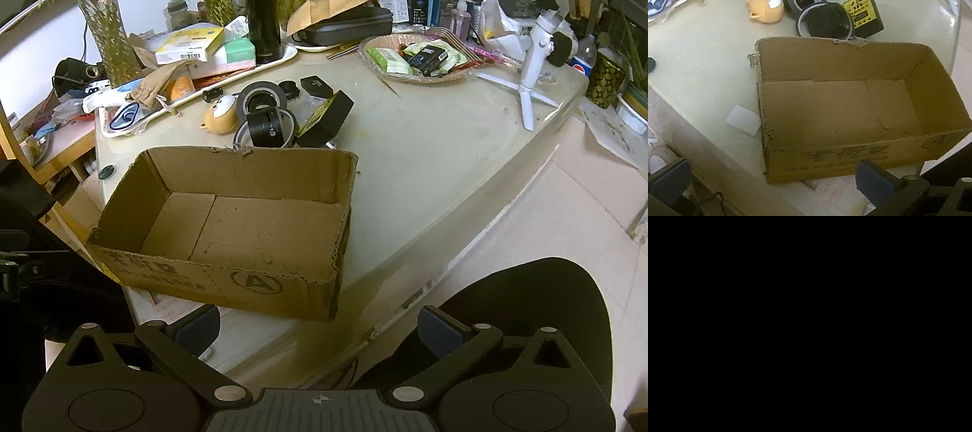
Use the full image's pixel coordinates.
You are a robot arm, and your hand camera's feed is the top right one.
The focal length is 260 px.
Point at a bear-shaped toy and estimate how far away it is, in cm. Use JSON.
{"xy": [766, 4], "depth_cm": 37.6}
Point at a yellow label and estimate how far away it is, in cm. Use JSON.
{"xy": [863, 13], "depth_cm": 38.4}
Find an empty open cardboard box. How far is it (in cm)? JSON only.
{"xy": [846, 113], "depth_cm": 31.3}
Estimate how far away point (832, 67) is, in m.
0.318
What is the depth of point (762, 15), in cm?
38.2
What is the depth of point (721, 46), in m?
0.371
